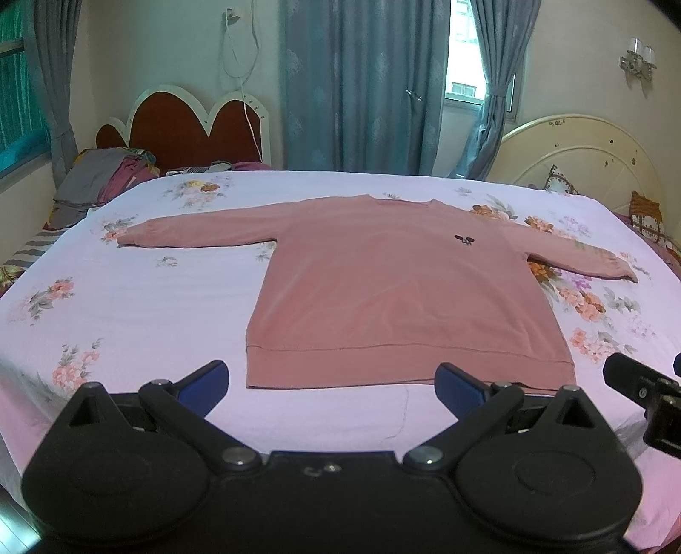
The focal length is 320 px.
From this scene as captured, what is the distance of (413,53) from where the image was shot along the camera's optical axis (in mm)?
1240

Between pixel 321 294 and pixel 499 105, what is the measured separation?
1.591 m

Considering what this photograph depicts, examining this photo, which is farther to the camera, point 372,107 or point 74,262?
point 372,107

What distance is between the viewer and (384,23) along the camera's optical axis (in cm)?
116.4

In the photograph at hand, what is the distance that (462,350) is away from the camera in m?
0.382

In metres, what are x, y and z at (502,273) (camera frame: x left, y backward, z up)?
(-0.316, -0.527, 0.026)

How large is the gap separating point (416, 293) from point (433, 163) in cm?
136.5

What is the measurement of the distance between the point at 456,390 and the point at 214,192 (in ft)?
2.795

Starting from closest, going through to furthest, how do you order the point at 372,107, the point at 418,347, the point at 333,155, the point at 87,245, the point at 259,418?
1. the point at 259,418
2. the point at 418,347
3. the point at 87,245
4. the point at 372,107
5. the point at 333,155

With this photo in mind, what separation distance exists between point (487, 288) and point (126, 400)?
525 millimetres

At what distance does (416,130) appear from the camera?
59.13 inches

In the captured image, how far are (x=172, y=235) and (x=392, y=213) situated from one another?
0.489 meters

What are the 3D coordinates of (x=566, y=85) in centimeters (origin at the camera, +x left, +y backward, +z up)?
(-138.4, -118.5, 119.4)

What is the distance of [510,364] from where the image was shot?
359 mm

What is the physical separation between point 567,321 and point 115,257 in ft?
2.835

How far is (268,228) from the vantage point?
62.9 cm

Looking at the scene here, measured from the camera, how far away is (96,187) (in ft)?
4.541

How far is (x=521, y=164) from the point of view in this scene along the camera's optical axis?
60.24 inches

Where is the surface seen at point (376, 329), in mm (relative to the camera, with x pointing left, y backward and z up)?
(-58, -412, -54)

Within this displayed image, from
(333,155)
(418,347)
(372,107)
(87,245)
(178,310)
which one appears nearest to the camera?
(418,347)

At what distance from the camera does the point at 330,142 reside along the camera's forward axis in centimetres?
161.2

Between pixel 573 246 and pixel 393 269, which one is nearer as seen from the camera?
pixel 393 269

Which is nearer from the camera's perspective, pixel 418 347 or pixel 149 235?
pixel 418 347
